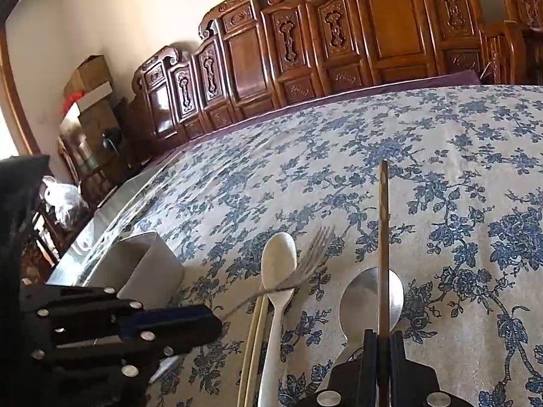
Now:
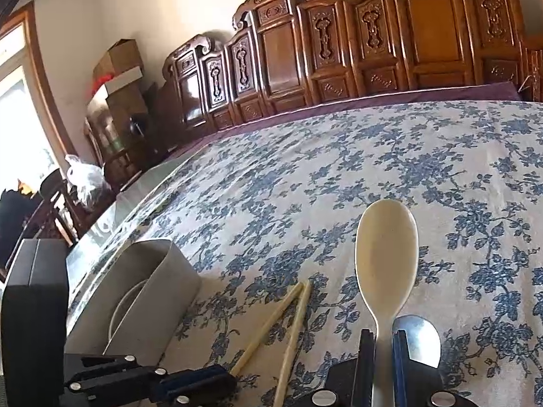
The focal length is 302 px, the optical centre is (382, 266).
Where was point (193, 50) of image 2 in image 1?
[161, 62]
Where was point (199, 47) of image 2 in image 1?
[167, 58]
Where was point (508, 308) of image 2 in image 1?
[466, 257]
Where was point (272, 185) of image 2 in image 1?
[245, 179]
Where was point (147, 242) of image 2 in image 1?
[131, 239]
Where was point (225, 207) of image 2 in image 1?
[203, 204]
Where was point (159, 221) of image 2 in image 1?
[141, 225]
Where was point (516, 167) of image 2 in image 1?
[472, 141]
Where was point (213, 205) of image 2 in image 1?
[191, 204]
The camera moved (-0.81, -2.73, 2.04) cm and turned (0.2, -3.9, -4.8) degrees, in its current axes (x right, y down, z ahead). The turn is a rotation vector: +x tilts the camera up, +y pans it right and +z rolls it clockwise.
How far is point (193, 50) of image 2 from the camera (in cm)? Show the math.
Same point in image 1: (161, 62)
Lens distortion: too large to triangulate
Estimated depth ~ 114.0 cm
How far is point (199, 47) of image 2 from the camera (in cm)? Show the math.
Same point in image 1: (167, 58)
Lens distortion: too large to triangulate
Estimated depth ~ 112.2 cm
